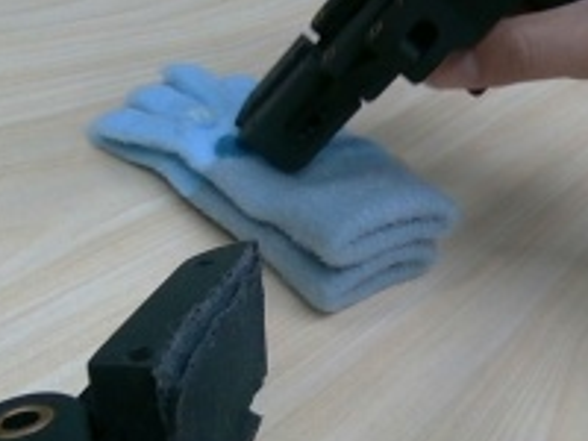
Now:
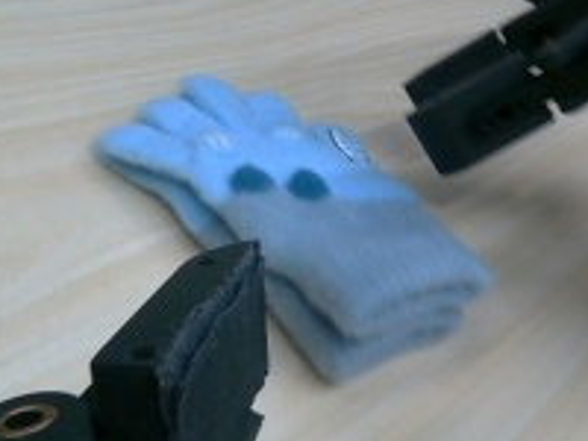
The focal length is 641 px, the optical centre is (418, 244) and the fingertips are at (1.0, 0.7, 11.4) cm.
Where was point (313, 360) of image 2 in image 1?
[303, 293]
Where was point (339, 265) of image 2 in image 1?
[317, 205]
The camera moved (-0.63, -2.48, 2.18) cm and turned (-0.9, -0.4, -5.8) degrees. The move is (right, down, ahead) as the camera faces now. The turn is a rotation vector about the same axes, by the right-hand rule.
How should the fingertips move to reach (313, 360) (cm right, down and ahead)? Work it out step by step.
Match in image 1: (303, 293)
Lens distortion: small
With the camera's turn undone = (303, 293) rotated by (0.9, 0.4, 5.8) degrees = (304, 271)
Disparity in y = 271 - 360 = -89 px
Pixels from centre = 271 - 244 = 27 px
Depth = (focal length * move down - pixels from centre * move ahead) / disparity = (641 * (-2.48) - 27 * 2.18) / (-89) = (-1589.68 - 58.86) / (-89) = -1648.54 / (-89) = 18.5 cm
Right of the camera = (x - centre x) * depth / focal length = (313 - 418) * 18.5 / 641 = -3.0 cm
Down from the camera = (y - centre y) * depth / focal length = (360 - 244) * 18.5 / 641 = 3.3 cm
From the fingertips = (right, down, depth) - fingertips = (-3.0, 3.3, 18.5) - (1.0, 0.7, 11.4) = (-4.0, 2.6, 7.1) cm
Between the fingers? no
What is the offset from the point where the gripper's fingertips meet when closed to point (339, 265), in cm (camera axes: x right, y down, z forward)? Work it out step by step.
Match in image 1: (317, 205)
Lens distortion: small
With the camera's turn undone = (317, 205) rotated by (0.9, 0.4, 5.8) degrees = (326, 185)
Disparity in y = 185 - 265 = -80 px
Pixels from centre = 185 - 244 = -59 px
Depth = (focal length * move down - pixels from centre * move ahead) / disparity = (641 * (-2.48) - (-59) * 2.18) / (-80) = (-1589.68 - (-128.62)) / (-80) = -1461.06 / (-80) = 18.3 cm
Right of the camera = (x - centre x) * depth / focal length = (339 - 418) * 18.3 / 641 = -2.3 cm
Down from the camera = (y - centre y) * depth / focal length = (265 - 244) * 18.3 / 641 = 0.6 cm
From the fingertips = (right, down, depth) - fingertips = (-2.3, 0.6, 18.3) - (1.0, 0.7, 11.4) = (-3.3, -0.1, 6.9) cm
Between the fingers? no
